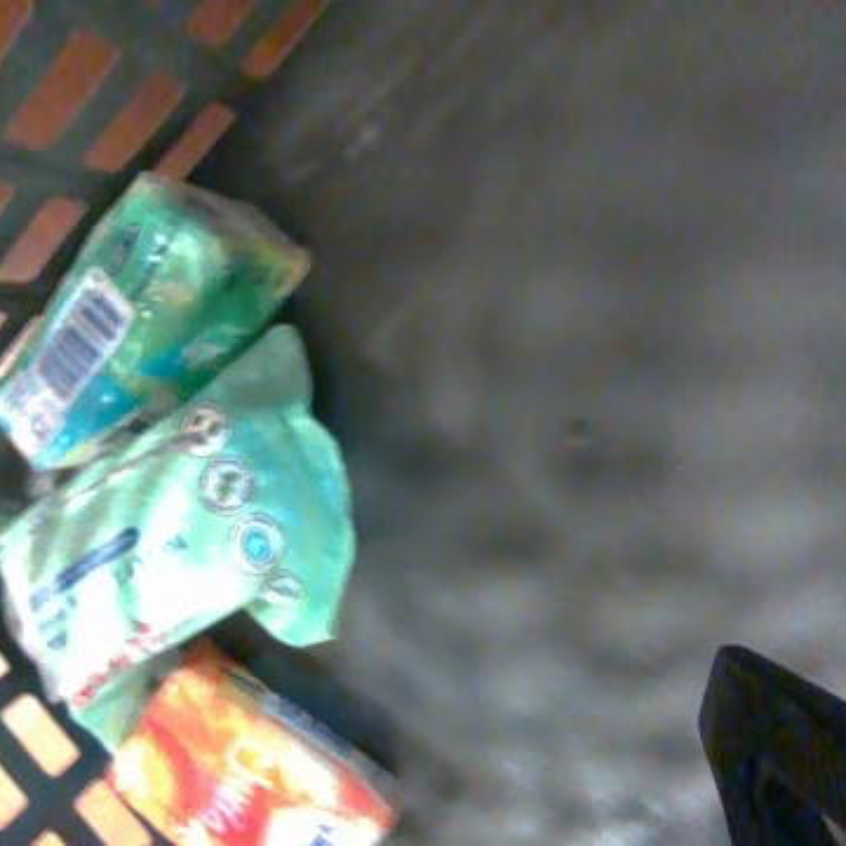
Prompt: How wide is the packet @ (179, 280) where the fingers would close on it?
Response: About 4.1 cm

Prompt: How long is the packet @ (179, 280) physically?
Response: About 8.1 cm

